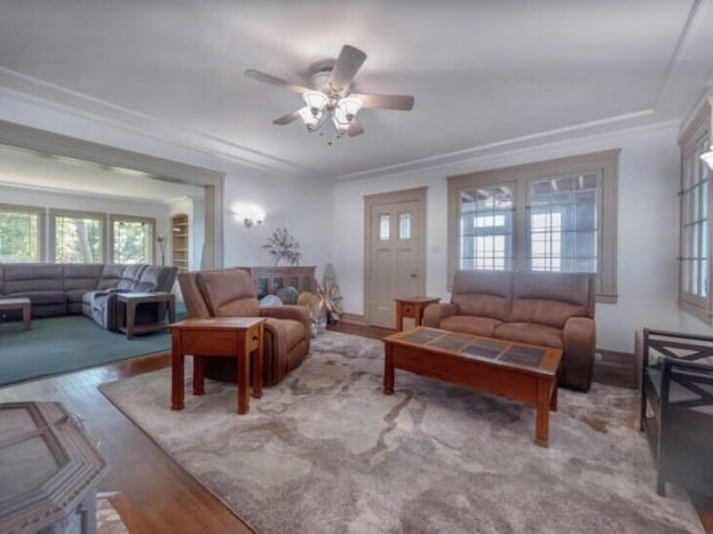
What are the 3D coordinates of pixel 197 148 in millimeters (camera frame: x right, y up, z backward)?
(-1967, 1474, -4182)

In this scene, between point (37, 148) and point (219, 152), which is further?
point (219, 152)

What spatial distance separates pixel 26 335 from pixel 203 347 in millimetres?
4024

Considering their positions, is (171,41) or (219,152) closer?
(171,41)

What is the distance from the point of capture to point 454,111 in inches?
129

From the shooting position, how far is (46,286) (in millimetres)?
6144

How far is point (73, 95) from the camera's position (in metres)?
2.96

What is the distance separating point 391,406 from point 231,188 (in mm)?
3637

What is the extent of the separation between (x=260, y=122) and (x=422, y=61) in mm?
1907

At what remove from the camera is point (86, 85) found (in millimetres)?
2811

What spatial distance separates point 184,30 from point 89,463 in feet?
7.94

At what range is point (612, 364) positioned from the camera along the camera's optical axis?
3.59 metres

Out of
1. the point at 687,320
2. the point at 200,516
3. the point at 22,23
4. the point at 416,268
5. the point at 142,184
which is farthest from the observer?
the point at 142,184

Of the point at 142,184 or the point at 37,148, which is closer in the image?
the point at 37,148

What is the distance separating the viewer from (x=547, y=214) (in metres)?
4.19

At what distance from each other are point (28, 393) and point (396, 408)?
2949mm

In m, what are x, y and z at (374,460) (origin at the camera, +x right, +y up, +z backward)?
(0.10, -1.08, -1.88)

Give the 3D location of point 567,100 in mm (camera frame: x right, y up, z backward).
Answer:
(1905, 1512, -3038)

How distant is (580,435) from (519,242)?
2694 mm

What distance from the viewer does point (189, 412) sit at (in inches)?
96.2

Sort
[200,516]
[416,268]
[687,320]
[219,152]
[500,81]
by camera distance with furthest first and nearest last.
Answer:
[416,268] > [219,152] > [687,320] > [500,81] > [200,516]

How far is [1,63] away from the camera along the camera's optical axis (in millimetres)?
2508

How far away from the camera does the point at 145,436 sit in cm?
213
